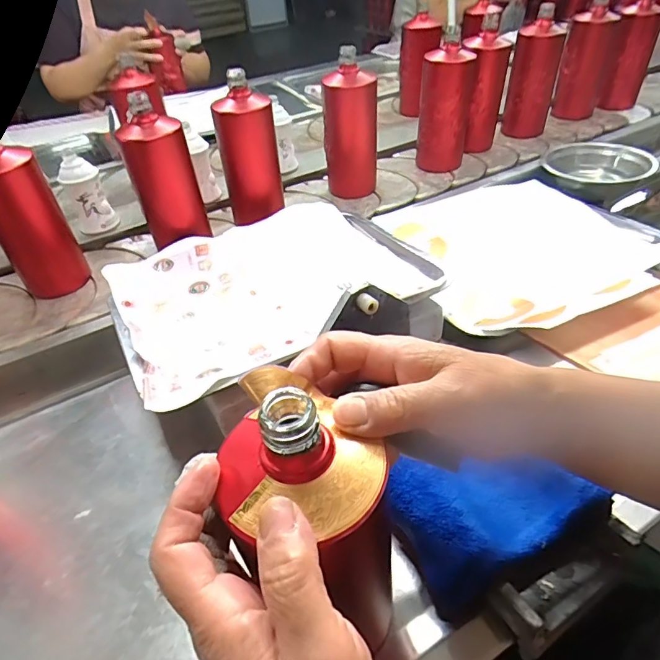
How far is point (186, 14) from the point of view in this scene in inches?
57.14

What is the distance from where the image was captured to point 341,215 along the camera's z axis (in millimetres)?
673

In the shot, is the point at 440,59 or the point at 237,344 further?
the point at 440,59

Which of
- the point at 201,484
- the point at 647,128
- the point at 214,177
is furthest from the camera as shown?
the point at 647,128

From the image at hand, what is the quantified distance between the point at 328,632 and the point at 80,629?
0.275 m

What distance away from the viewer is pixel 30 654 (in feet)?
1.085

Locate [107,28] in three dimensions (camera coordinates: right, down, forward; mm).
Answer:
(-639, -865, 1333)

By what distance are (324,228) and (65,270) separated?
14.04 inches

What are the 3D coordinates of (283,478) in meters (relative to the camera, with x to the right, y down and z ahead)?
(-0.020, 0.065, 0.203)

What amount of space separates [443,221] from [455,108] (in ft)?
0.640

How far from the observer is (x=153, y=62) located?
1.248m

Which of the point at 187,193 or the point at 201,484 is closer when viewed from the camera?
the point at 201,484

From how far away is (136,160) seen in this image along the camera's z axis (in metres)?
0.589

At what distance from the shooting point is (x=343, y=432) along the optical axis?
22.0cm

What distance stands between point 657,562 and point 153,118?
754mm

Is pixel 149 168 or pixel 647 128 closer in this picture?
pixel 149 168

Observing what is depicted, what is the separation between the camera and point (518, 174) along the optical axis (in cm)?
78.3

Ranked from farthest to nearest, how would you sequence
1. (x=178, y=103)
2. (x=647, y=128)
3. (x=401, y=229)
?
(x=178, y=103), (x=647, y=128), (x=401, y=229)

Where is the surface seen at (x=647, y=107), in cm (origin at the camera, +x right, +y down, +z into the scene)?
(66.8, -47.0, 98.0)

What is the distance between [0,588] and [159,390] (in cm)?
19.4

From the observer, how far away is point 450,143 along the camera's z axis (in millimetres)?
803

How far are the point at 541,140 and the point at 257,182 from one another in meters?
0.587

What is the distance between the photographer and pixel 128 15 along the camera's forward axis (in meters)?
1.296
